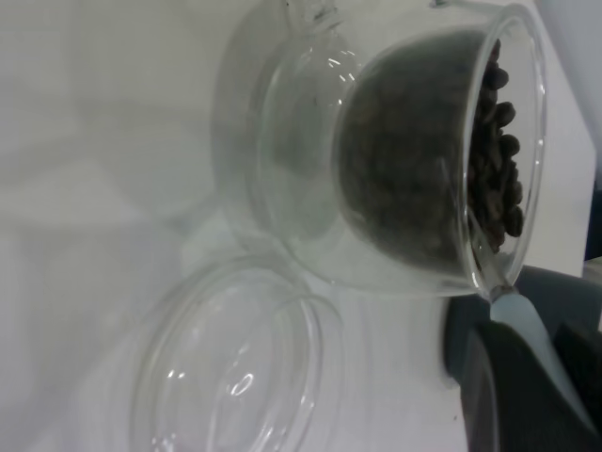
what is distance of the spot at [579, 13] to the camera
Answer in a sentence.
Answer:
The depth is 54.0cm.
what is distance of the spot at [340, 354] to the camera
Answer in a sentence.
Answer:
The depth is 27.6cm.
what is distance of the spot at [13, 330] to the camera
Answer in a sentence.
Answer:
The depth is 14.1cm.
what is distance of the spot at [247, 22] to the camera
Answer in a sentence.
Answer:
The depth is 19.8cm.
what is distance of the spot at [572, 437] to the camera
Answer in a sentence.
Answer:
The depth is 8.6cm.
what is distance of the spot at [88, 301] to the camera
Answer in a sentence.
Answer:
The depth is 15.8cm.
What is the distance between the camera and the spot at [250, 277]? Tell me briefly.
Answer:
21.2cm from the camera.
